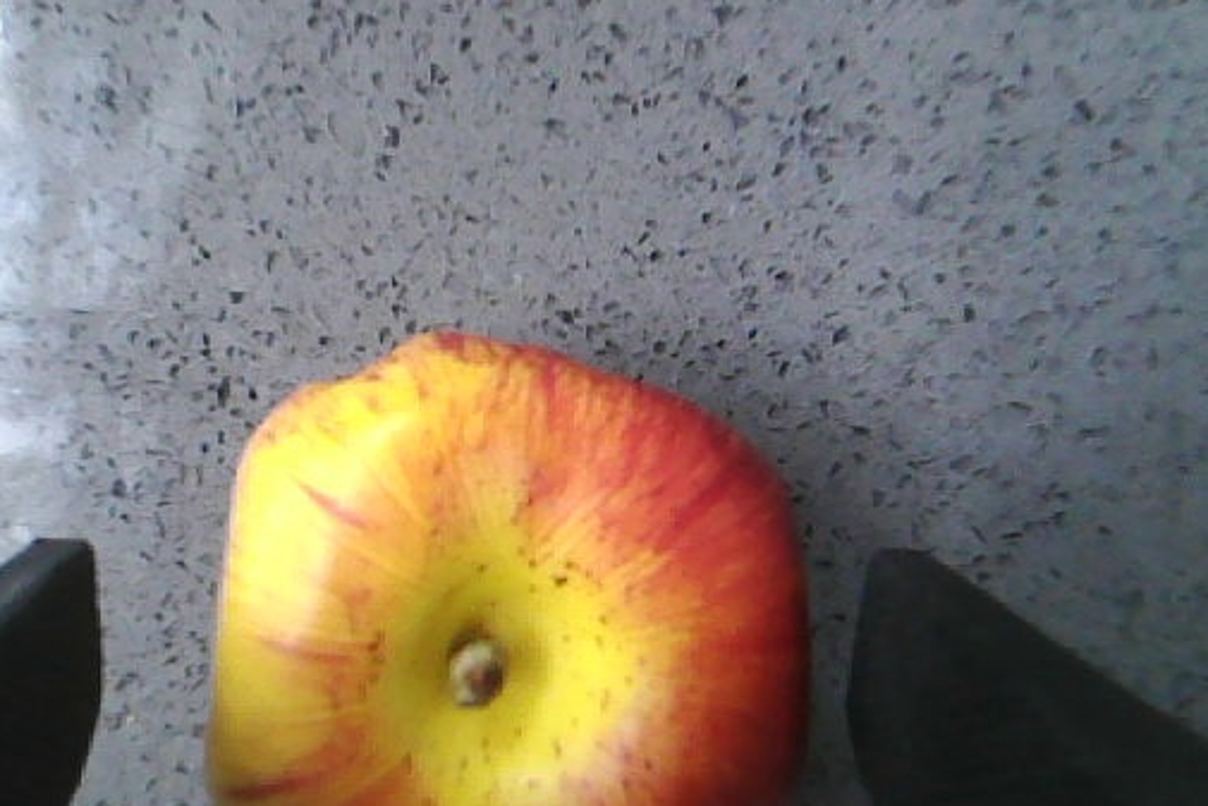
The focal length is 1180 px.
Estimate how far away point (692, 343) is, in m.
0.181
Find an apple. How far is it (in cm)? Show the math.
Position in the image: (515, 634)
Edge pixels: (218, 619), (808, 676)
Span in the image = sqrt((808 - 218)^2 + (676 - 619)^2) = 593 px
Real span: about 6.1 cm
Depth = focal length * real span / span in the image = 1180 * 6.1 / 593 = 12.1 cm
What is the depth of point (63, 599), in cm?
10.8
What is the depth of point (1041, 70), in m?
0.183
